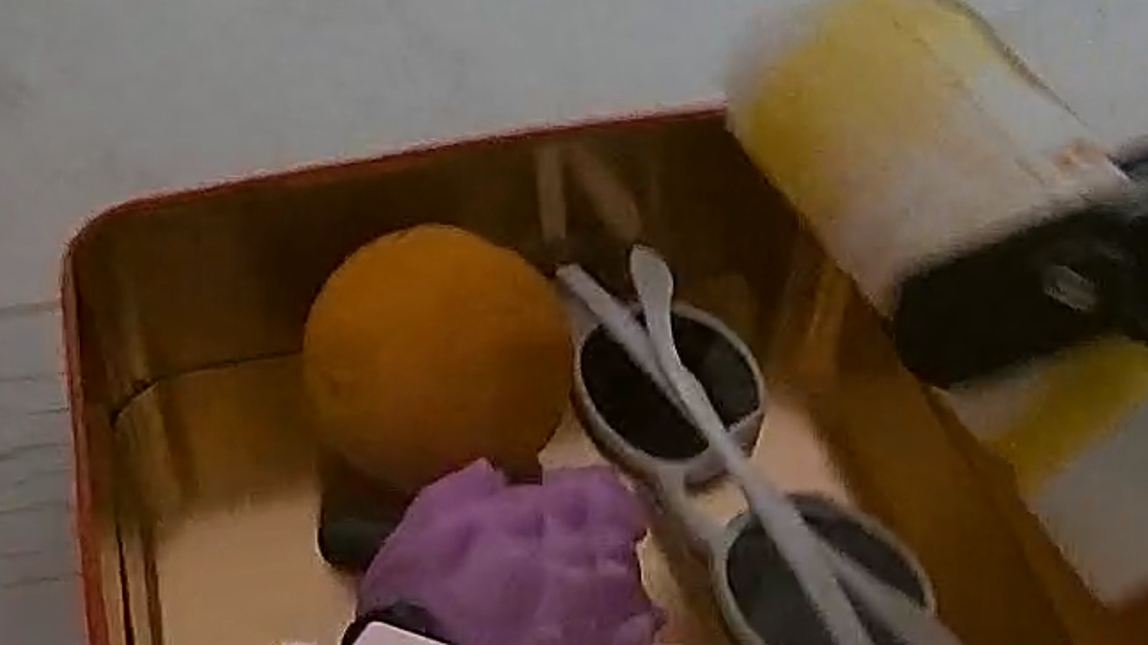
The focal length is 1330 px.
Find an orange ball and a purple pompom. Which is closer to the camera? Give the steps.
Orange ball: pixel (431, 353), depth ≈ 24.3 cm
Purple pompom: pixel (530, 576), depth ≈ 21.3 cm
Comparison: 21.3 < 24.3
Closer: purple pompom
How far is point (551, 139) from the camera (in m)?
0.27
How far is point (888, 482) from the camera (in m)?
0.28
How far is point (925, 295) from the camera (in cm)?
16.6
